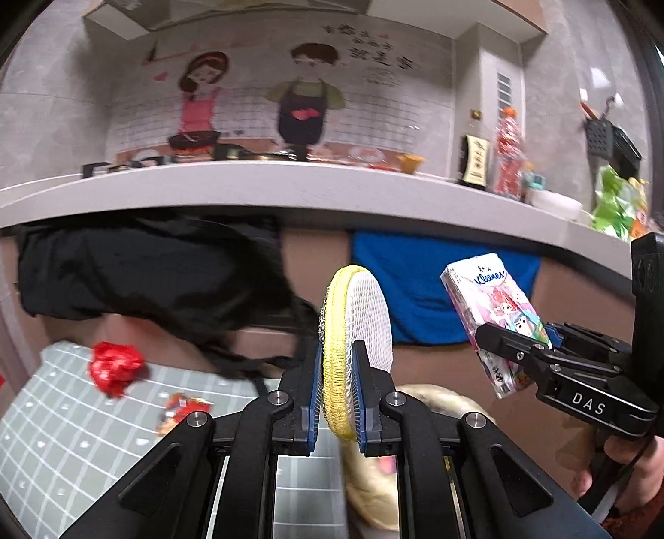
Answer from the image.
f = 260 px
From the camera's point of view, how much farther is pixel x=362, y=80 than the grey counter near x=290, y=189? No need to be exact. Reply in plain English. Something like 18 inches.
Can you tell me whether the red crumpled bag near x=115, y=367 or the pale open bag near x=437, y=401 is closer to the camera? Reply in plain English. I'd say the red crumpled bag.
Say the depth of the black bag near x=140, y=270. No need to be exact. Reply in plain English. Close to 12 inches.
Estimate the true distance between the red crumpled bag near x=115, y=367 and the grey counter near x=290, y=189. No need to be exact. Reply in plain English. Estimated: 15 inches.
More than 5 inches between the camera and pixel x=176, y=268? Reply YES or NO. YES
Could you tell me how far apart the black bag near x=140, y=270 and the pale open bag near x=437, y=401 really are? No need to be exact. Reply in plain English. It's about 20 inches.
